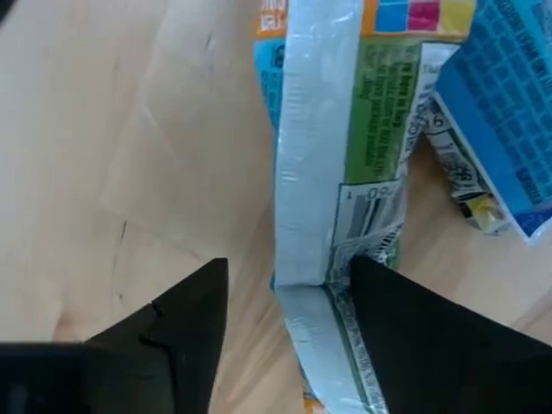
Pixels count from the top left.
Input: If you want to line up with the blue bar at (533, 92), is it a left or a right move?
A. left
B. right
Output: B. right
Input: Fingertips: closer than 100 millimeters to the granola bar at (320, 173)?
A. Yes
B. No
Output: A. Yes
